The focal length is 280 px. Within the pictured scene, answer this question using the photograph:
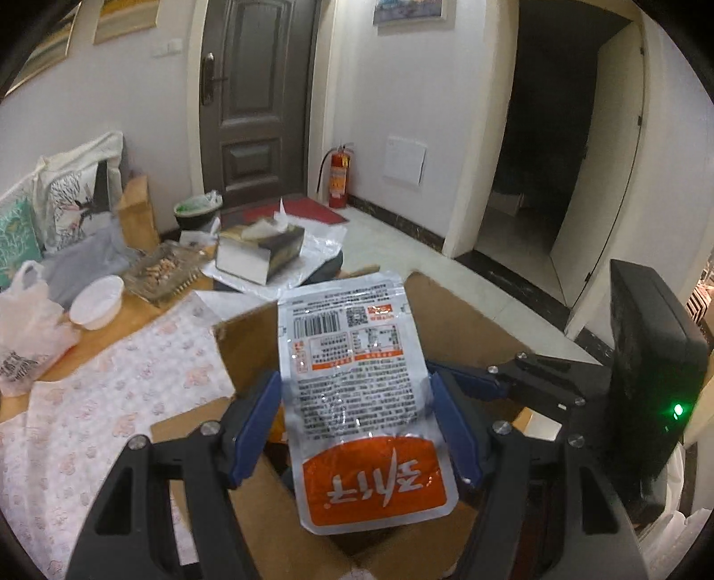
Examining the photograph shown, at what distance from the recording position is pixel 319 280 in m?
0.46

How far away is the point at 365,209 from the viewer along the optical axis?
203.2 cm

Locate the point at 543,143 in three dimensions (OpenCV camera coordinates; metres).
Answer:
(1.920, -1.621, 1.954)

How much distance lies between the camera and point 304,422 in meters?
0.11

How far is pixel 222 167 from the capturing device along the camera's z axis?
5.385 ft

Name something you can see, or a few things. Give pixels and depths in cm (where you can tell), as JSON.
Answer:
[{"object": "white bowl", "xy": [96, 301]}, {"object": "plastic bag", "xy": [27, 321]}, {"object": "floral cloth", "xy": [112, 402]}, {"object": "tissue box", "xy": [263, 250], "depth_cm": 38.7}, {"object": "open cardboard box", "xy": [250, 348], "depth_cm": 17.1}, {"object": "orange label", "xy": [366, 483], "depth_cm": 9.5}]

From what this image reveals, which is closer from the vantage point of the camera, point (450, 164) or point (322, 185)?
point (450, 164)

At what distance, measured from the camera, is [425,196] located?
1589mm

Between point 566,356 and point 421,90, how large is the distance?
165.9cm

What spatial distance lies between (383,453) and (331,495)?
2.9 cm

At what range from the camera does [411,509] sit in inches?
3.47

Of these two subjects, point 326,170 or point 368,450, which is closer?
point 368,450

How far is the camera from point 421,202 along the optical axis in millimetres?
1627

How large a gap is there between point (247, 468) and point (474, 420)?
0.07m

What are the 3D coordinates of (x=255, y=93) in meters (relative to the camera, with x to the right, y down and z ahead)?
(-0.726, -1.499, 1.439)

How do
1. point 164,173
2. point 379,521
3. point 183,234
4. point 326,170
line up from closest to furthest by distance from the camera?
point 379,521 → point 183,234 → point 164,173 → point 326,170

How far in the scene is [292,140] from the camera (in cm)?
188.6

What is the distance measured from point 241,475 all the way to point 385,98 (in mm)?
1966
